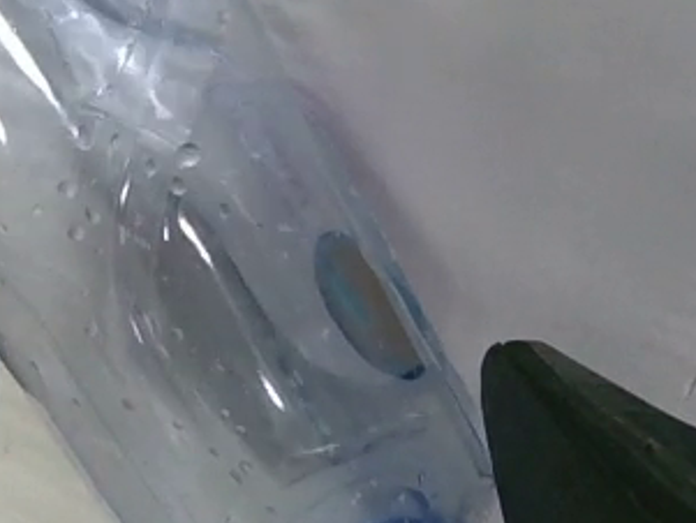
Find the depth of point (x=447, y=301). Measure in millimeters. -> 175 millimetres
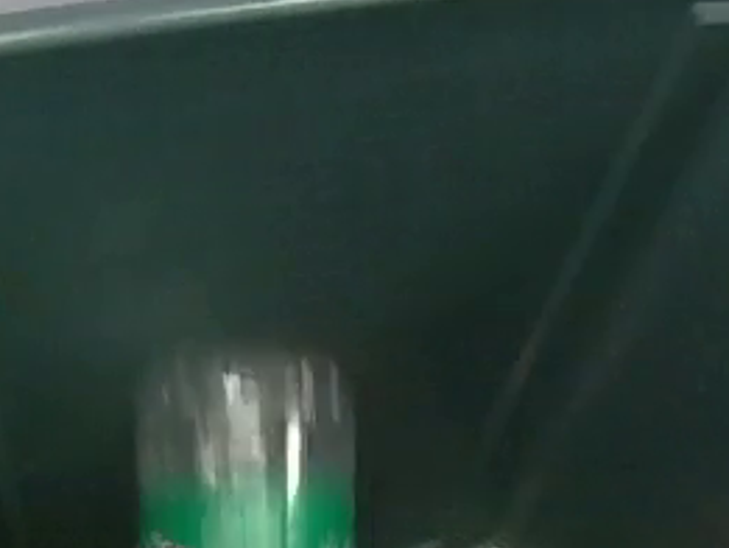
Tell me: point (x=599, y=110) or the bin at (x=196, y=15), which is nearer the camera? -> The bin at (x=196, y=15)
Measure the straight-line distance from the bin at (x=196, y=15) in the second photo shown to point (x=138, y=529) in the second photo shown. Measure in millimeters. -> 226 millimetres
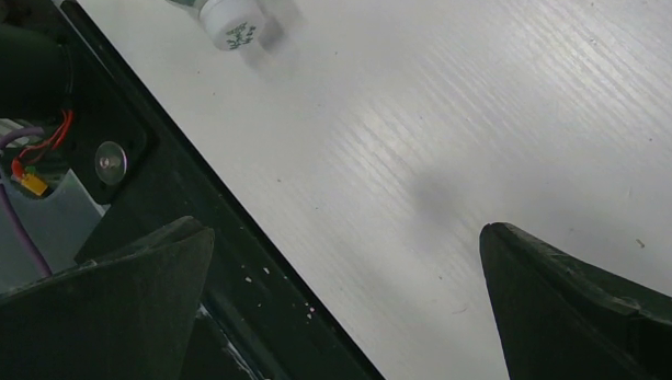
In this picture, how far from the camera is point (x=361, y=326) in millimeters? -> 267 millimetres
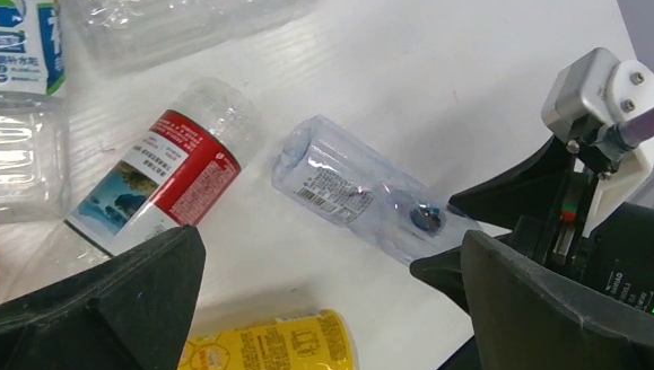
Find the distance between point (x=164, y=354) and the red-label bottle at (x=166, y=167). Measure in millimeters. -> 188 millimetres
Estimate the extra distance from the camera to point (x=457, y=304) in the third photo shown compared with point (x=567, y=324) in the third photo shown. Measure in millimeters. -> 152 millimetres
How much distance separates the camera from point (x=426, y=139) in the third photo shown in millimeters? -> 241 millimetres
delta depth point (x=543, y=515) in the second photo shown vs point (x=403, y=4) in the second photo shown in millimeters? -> 234 millimetres
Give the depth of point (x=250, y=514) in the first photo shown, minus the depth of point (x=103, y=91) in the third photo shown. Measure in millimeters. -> -178 millimetres
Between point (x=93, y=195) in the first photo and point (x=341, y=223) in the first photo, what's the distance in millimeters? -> 39 millimetres
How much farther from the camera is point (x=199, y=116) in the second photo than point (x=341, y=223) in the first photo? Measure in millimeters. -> 175 millimetres
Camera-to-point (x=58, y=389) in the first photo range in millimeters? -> 139 millimetres
